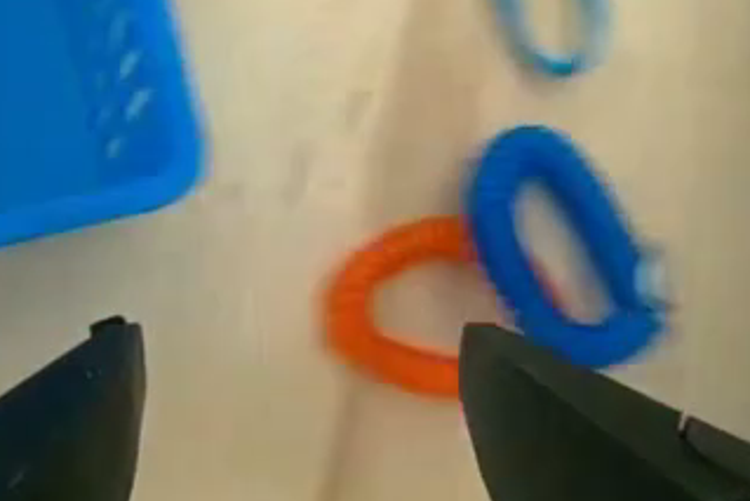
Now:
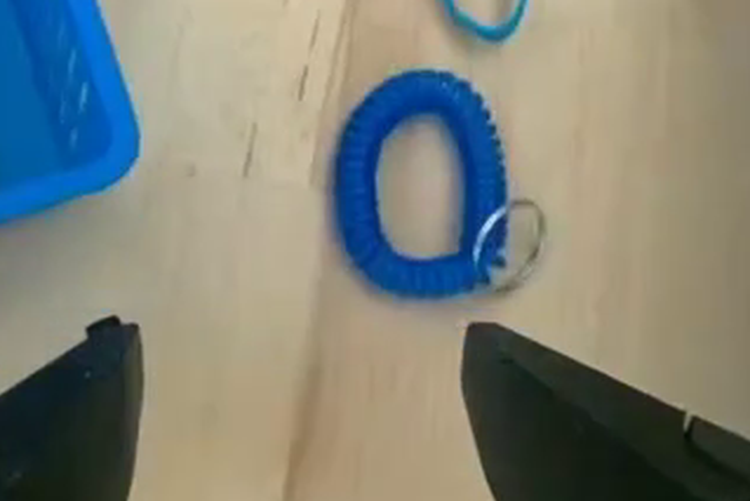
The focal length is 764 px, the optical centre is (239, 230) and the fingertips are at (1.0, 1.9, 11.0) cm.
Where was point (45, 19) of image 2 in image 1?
[100, 16]
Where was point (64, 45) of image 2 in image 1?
[118, 48]
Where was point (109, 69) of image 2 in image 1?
[176, 75]
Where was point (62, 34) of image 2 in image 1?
[117, 35]
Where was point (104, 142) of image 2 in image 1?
[165, 154]
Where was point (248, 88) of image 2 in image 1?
[300, 106]
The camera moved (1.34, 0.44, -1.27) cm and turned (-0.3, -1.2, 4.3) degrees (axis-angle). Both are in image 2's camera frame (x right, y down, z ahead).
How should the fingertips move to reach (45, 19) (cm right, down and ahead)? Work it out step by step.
In image 1: (100, 16)
Lens distortion: small
Without the rotation = (100, 16) rotated by (0.3, 1.2, -4.3) degrees = (101, 23)
Shift in x = 101 − 45 = 56 px
Pixels from centre = 101 − 239 = -138 px
Depth = (focal length × move right − pixels from centre × move ahead) / shift = (764 × 1.34 − (-138) × (-1.27)) / 56 = (1023.76 − 175.26) / 56 = 848.5 / 56 = 15.2 cm
Right of the camera = (x − centre x) × depth / focal length = (45 − 239) × 15.2 / 764 = -3.9 cm
Down from the camera = (y − centre y) × depth / focal length = (19 − 230) × 15.2 / 764 = -4.2 cm
From the fingertips = (right, down, depth) − fingertips = (-3.9, -4.2, 15.2) − (1.0, 1.9, 11.0) = (-4.9, -6.1, 4.2) cm
Between the fingers? no
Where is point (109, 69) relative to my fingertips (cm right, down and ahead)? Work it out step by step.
In image 1: (176, 75)
Lens distortion: small
Without the rotation = (176, 75) rotated by (0.3, 1.2, -4.3) degrees = (180, 76)
Shift in x = 180 − 109 = 71 px
Pixels from centre = 180 − 239 = -59 px
Depth = (focal length × move right − pixels from centre × move ahead) / shift = (764 × 1.34 − (-59) × (-1.27)) / 71 = (1023.76 − 74.93) / 71 = 948.83 / 71 = 13.4 cm
Right of the camera = (x − centre x) × depth / focal length = (109 − 239) × 13.4 / 764 = -2.3 cm
Down from the camera = (y − centre y) × depth / focal length = (69 − 230) × 13.4 / 764 = -2.8 cm
From the fingertips = (right, down, depth) − fingertips = (-2.3, -2.8, 13.4) − (1.0, 1.9, 11.0) = (-3.3, -4.7, 2.4) cm
Between the fingers? no
